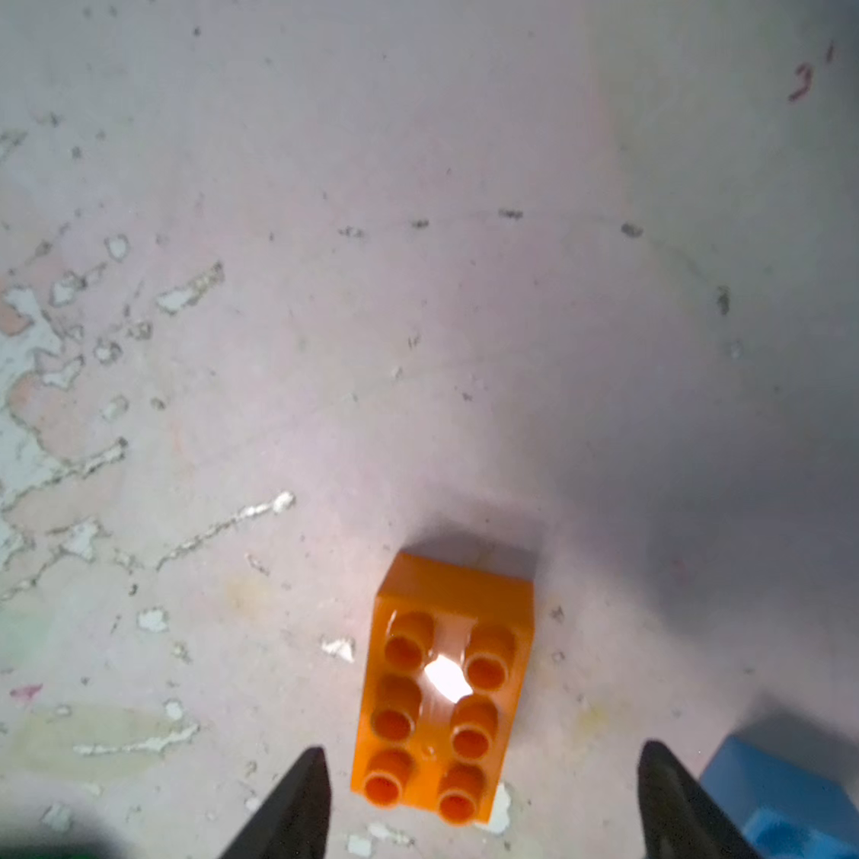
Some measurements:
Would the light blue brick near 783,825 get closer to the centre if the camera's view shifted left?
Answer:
no
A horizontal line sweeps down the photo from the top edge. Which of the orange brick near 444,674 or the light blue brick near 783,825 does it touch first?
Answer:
the orange brick
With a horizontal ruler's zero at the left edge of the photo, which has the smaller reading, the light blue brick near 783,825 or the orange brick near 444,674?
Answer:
the orange brick
